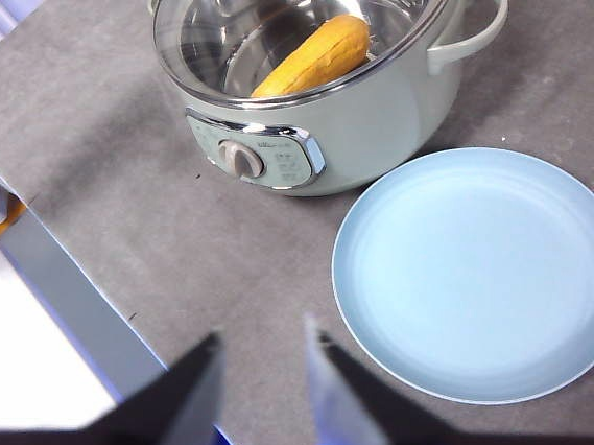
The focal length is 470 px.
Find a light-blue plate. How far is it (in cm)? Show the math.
Location: (462, 260)
Opposite edges: (462, 149), (462, 401)
Apparent size = 401 - 149 = 252 px
True size ≈ 19.6 cm
Distance from the camera = focal length * true size / apparent size = 470 * 19.6 / 252 = 36.6 cm
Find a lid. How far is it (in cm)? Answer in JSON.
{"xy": [219, 47], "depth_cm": 43.6}
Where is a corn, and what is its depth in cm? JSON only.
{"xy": [335, 49], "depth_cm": 39.7}
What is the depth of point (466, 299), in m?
0.352
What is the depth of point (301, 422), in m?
0.353
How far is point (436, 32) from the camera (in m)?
0.316
